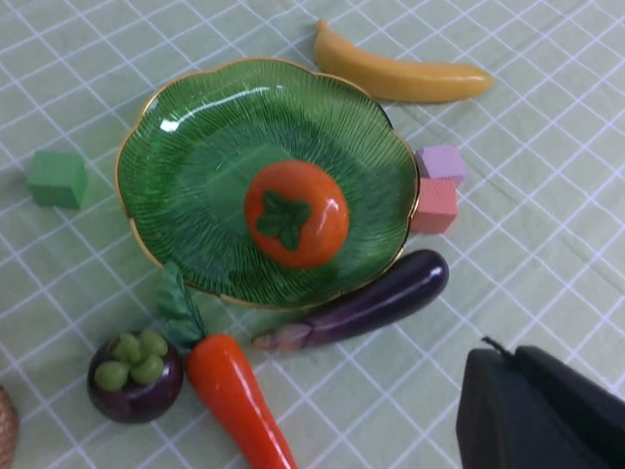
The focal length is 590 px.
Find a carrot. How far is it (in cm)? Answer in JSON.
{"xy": [218, 369], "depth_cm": 38.0}
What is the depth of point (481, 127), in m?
0.56
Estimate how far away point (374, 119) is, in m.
0.50
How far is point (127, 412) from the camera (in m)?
0.37
